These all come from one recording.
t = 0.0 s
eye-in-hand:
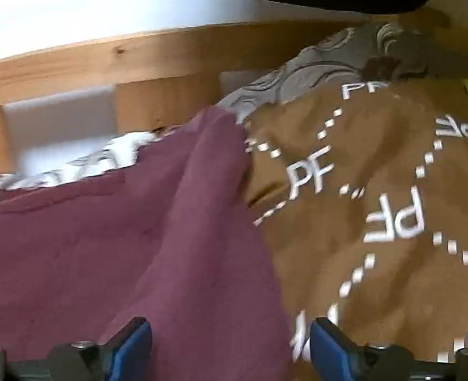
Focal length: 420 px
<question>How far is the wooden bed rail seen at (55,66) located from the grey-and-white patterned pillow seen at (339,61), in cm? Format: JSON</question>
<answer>{"result_cm": 30.9}</answer>
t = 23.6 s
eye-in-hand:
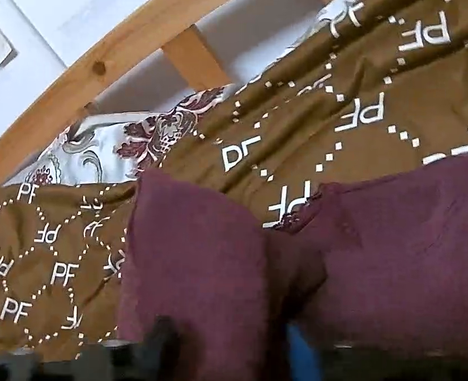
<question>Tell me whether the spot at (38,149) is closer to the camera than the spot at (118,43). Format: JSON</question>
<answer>{"result": false}</answer>
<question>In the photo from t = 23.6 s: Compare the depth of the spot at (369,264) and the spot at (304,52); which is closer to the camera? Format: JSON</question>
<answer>{"result": "spot at (369,264)"}</answer>
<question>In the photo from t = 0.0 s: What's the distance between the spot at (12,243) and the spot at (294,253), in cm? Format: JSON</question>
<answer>{"result_cm": 20.0}</answer>
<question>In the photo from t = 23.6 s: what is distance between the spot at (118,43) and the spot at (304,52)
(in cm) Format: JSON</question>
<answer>{"result_cm": 28.9}</answer>
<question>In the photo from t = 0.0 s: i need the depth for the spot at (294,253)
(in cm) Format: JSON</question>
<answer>{"result_cm": 22.6}</answer>
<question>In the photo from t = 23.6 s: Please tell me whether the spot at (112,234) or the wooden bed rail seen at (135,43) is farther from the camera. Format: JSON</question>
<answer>{"result": "wooden bed rail seen at (135,43)"}</answer>
